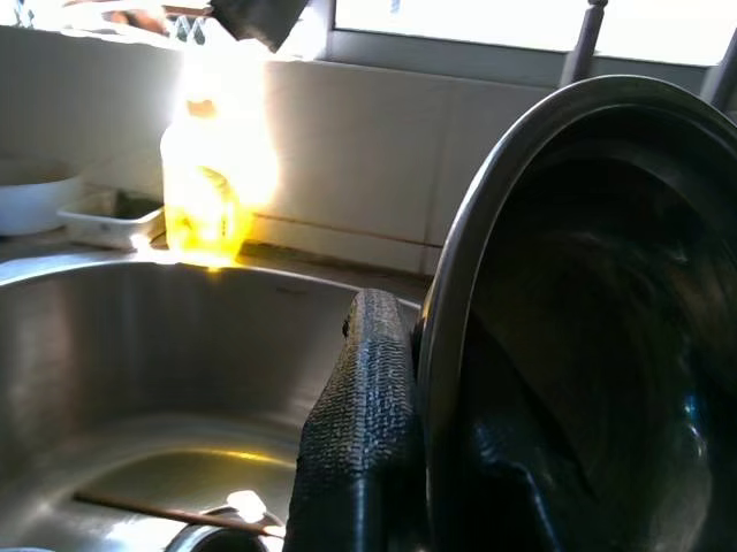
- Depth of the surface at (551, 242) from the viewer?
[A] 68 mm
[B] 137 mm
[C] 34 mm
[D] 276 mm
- B
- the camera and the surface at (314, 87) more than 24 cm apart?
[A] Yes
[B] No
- A
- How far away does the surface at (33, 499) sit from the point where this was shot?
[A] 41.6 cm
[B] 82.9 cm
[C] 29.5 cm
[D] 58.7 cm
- A
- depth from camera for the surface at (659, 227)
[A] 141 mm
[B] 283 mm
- A
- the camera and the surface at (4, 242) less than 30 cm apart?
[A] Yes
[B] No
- B
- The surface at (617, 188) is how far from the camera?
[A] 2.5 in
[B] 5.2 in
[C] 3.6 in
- B
